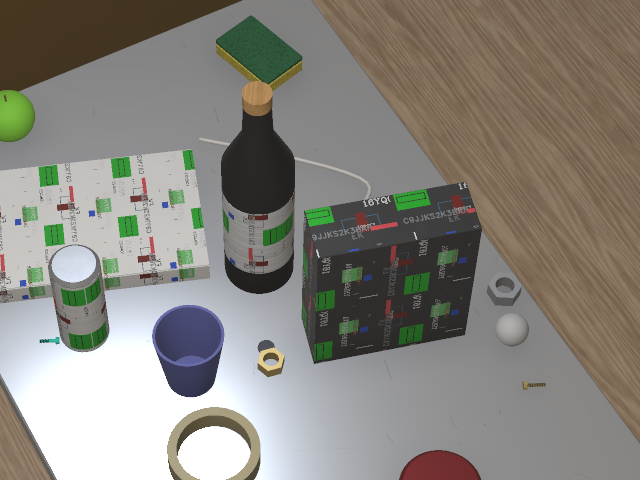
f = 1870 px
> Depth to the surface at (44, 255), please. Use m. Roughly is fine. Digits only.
2.0
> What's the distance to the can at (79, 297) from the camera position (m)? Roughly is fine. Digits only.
1.9
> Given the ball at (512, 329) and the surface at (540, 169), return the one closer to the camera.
ball at (512, 329)
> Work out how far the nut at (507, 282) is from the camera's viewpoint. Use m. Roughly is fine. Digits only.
2.0
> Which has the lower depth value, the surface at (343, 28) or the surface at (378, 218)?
surface at (378, 218)
